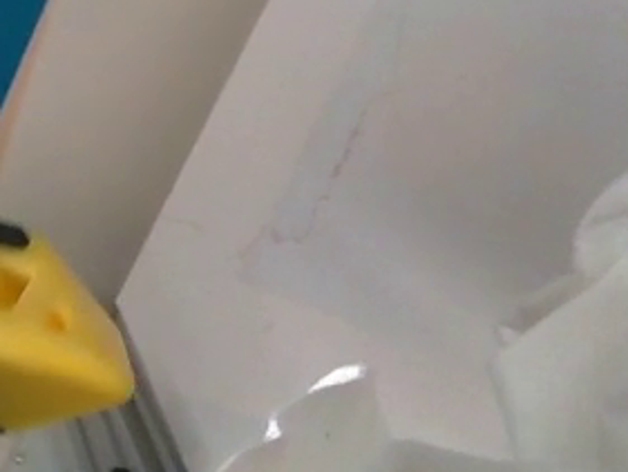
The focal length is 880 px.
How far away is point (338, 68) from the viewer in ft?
1.722

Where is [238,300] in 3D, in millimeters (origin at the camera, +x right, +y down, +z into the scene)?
(-46, 40, 526)

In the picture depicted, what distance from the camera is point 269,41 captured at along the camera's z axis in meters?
0.614

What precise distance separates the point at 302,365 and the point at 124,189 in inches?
12.98

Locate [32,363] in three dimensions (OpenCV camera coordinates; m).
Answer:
(-0.056, 0.025, 0.170)

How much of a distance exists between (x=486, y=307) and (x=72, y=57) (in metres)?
0.433

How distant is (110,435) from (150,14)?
0.319m

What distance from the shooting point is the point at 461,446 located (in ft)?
1.110

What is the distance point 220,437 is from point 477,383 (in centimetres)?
19.4

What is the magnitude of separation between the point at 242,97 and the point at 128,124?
0.128 metres

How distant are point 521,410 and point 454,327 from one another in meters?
0.155

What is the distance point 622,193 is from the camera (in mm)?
236

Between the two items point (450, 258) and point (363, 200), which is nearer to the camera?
point (450, 258)

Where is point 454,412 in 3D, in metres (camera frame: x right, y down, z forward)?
(0.056, 0.070, 0.348)

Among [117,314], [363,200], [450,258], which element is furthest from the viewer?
[117,314]

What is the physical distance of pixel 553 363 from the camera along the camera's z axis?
21.1 cm

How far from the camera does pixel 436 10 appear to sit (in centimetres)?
46.3

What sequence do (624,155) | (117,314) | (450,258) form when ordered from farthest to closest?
(117,314) → (450,258) → (624,155)

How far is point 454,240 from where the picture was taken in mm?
389

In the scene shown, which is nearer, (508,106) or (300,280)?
(508,106)

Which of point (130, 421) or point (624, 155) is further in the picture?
point (130, 421)

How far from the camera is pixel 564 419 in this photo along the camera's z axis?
0.202 metres

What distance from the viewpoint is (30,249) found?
18.1cm
